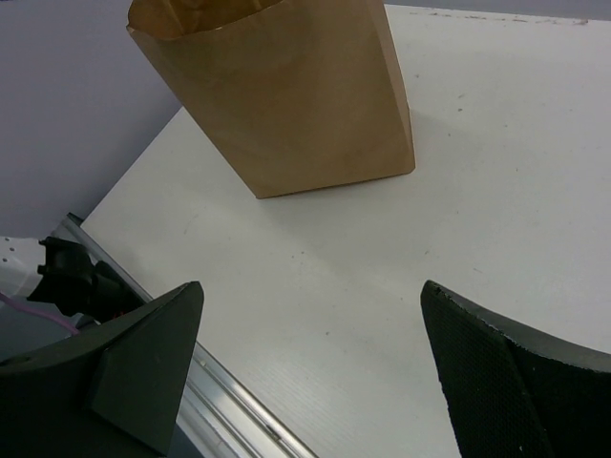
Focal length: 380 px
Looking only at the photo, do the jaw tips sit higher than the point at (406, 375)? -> Yes.
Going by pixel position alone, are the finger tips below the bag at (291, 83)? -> Yes.
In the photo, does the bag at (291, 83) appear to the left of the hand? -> Yes
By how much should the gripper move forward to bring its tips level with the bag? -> Roughly 281 mm.
